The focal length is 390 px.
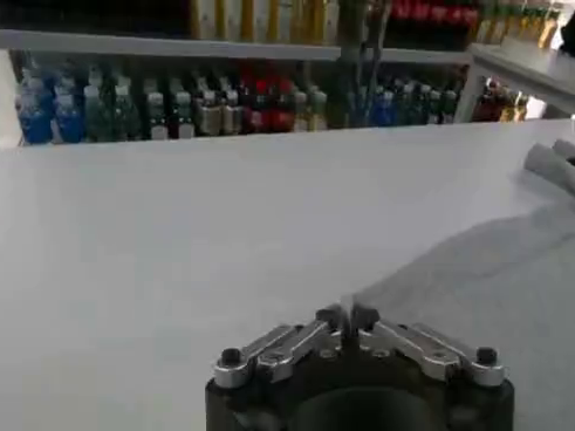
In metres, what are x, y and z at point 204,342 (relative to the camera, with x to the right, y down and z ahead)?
(-0.044, 0.069, 0.212)

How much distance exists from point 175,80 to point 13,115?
1.396 ft

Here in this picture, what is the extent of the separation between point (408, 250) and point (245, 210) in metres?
0.133

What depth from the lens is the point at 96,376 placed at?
193mm

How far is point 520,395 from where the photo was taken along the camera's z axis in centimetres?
19.3

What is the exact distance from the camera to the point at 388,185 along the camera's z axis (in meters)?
0.369

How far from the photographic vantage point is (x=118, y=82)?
3.616 ft

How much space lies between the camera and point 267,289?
0.809 ft

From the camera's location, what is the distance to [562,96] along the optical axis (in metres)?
0.933

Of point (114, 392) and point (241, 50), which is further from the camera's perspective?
point (241, 50)

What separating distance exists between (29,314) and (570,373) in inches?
11.99

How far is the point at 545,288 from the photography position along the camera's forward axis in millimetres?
263

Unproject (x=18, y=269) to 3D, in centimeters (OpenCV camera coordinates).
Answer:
(-16.2, 3.3, 24.8)

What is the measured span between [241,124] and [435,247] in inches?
39.48

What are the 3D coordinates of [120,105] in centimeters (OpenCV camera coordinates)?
(-43.9, -28.9, 106.6)

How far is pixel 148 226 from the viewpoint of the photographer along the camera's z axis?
0.291 m

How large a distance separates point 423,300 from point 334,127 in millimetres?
1130

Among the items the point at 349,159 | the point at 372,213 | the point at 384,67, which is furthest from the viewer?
the point at 384,67

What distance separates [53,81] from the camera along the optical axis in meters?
1.135

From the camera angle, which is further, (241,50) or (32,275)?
(241,50)

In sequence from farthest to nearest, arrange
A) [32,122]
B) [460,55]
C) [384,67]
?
[384,67]
[460,55]
[32,122]

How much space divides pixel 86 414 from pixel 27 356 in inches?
1.89

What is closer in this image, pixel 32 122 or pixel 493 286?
pixel 493 286
